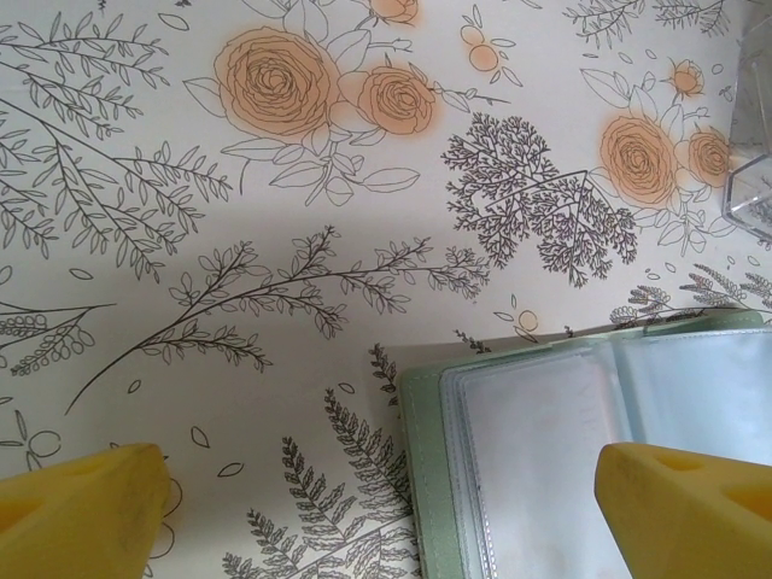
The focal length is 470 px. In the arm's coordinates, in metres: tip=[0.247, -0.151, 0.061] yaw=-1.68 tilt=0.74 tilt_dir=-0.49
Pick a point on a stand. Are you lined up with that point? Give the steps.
Stand: at (754, 193)
Going straight down, the gripper lands at: (345, 442)
Offset right in the image ≈ 0.187 m
Offset up in the image ≈ 0.100 m
Image right, in the arm's axes = (cos(yaw), sin(yaw)) = (cos(-1.68), sin(-1.68)) = (-0.109, -0.994)
Image up, in the arm's axes = (-sin(yaw), cos(yaw)) = (0.994, -0.109)
Move = offset right × image right + offset up × image up = 0.187 × (-0.109, -0.994) + 0.100 × (0.994, -0.109) = (0.079, -0.197) m
New position = tip + move = (0.247, -0.151) + (0.079, -0.197) = (0.326, -0.348) m
Distance to move = √(0.079² + (-0.197)²) = 0.212 m
Lined up (within 0.02 m)? 0.212 ≥ 0.02, so no
